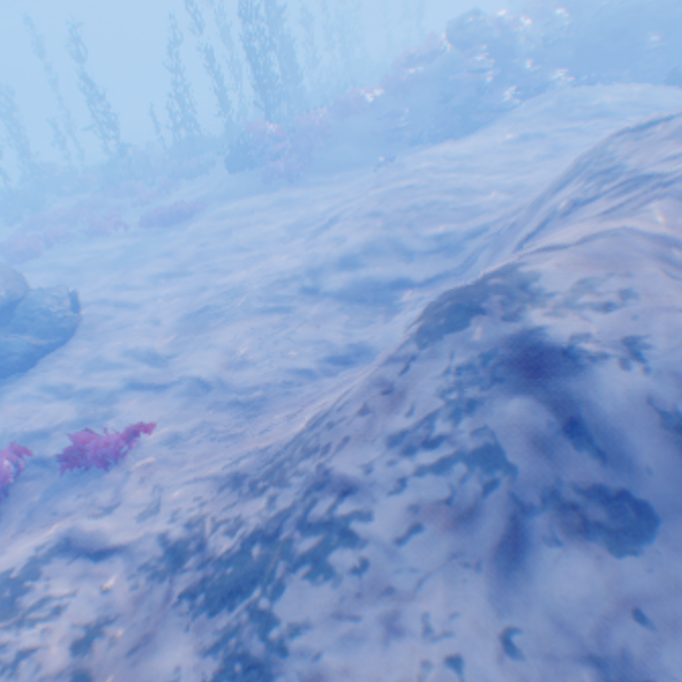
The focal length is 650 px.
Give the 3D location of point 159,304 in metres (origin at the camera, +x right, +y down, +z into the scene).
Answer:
(-4.65, -0.91, 15.97)

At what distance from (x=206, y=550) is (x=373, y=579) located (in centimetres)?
187

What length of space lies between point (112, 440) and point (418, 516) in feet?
20.8

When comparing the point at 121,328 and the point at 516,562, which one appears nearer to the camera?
the point at 516,562

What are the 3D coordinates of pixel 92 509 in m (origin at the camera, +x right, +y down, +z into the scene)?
(-3.16, 2.15, 7.73)

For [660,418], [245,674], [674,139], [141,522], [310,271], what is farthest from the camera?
[310,271]

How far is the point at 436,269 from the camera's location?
39.1 feet

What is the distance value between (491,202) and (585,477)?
32.6 feet

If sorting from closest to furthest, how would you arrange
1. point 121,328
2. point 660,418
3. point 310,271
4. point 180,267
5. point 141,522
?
point 660,418 < point 141,522 < point 310,271 < point 121,328 < point 180,267

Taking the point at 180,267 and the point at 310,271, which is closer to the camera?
the point at 310,271

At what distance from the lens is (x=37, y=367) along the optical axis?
14202 mm

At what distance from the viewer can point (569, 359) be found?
5018mm

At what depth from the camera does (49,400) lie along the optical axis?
12.5 metres

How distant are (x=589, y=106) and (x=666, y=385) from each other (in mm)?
16248

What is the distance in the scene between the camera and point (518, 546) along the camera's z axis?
4417mm

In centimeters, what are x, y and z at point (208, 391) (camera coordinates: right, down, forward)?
(-231, 88, 1085)

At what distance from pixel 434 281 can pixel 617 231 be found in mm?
5475

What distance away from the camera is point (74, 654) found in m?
5.13

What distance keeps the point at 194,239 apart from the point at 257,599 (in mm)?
16540

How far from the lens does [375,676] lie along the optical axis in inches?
159

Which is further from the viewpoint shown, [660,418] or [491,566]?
[660,418]

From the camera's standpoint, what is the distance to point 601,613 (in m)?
4.16

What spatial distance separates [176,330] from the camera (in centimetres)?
1382
